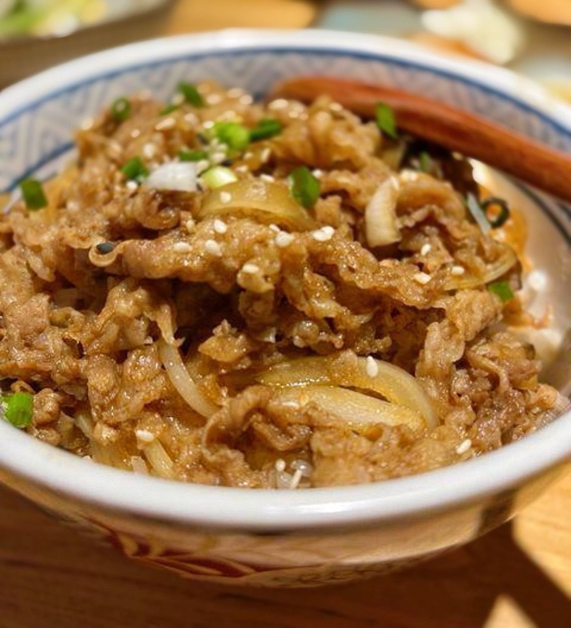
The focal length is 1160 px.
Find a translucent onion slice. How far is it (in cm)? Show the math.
Location: (354, 378)
Edge pixels: (258, 375), (427, 396)
Span in pixels = sqrt((427 - 258)^2 + (396 - 375)^2) = 170 px
Physical span: about 3.9 cm
Depth = focal length * physical span / span in pixels = 1160 * 3.9 / 170 = 26.6 cm
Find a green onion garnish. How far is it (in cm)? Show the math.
Location: (304, 186)
Edge pixels: (297, 168), (311, 206)
Span in pixels = sqrt((311 - 297)^2 + (206 - 168)^2) = 40 px
Physical span: about 1.0 cm
Depth = focal length * physical span / span in pixels = 1160 * 1.0 / 40 = 29.0 cm
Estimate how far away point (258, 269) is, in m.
0.260
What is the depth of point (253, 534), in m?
0.220
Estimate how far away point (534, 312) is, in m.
0.325
